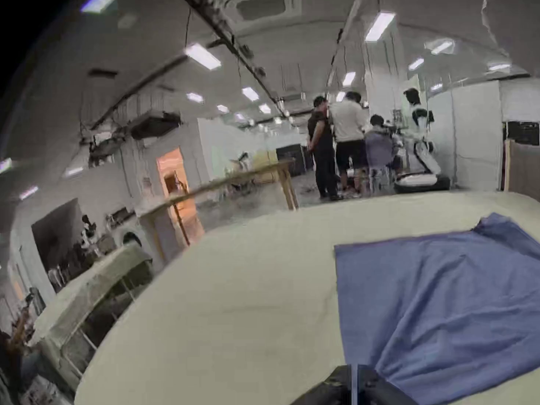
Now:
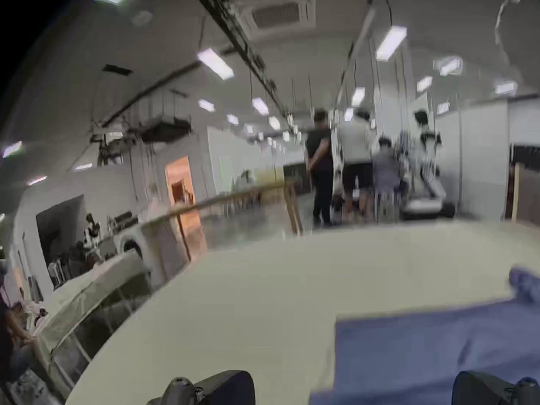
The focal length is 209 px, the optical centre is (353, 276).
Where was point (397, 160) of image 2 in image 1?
[390, 137]
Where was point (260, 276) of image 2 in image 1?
[260, 247]
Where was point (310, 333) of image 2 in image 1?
[309, 287]
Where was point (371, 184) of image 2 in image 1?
[365, 161]
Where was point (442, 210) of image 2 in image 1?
[437, 184]
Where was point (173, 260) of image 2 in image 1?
[172, 246]
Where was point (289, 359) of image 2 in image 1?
[291, 310]
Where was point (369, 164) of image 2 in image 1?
[361, 142]
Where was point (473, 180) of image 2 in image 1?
[467, 156]
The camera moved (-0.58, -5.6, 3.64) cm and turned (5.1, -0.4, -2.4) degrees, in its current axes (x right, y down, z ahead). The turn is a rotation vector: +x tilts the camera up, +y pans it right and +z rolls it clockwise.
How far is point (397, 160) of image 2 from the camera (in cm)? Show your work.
Same point in image 1: (390, 137)
Lens distortion: too large to triangulate
Estimated depth ~ 263.2 cm
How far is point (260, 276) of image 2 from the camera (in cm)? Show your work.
Same point in image 1: (260, 247)
Lens distortion: too large to triangulate
Estimated depth ~ 67.5 cm
